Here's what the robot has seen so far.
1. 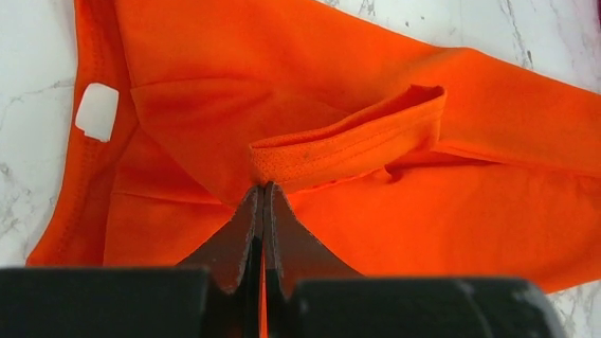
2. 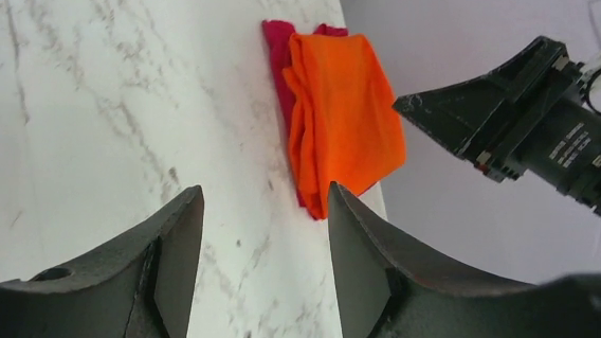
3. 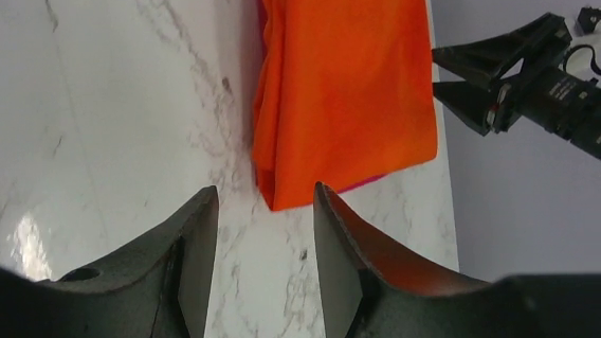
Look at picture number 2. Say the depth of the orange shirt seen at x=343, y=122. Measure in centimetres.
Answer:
49.5
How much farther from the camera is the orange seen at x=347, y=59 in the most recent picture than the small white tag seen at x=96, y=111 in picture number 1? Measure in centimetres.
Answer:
12.4
